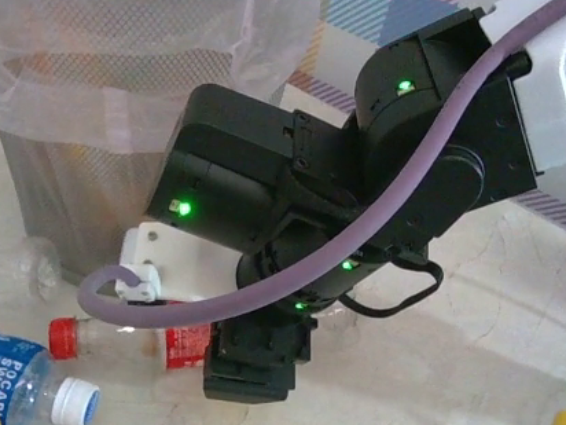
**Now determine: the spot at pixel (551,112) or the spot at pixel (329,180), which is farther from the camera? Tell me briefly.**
The spot at pixel (329,180) is the more distant one.

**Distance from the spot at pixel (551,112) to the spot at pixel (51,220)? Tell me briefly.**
approx 35.6 centimetres

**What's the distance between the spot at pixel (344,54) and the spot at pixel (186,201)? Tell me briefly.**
Around 63.5 centimetres.

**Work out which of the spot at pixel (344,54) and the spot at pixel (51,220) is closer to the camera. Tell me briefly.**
The spot at pixel (51,220), it seems.

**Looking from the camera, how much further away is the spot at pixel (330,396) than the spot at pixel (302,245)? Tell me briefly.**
That's about 17.3 centimetres.

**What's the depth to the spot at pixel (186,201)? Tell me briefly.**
The camera is 24.2 centimetres from the spot at pixel (186,201).

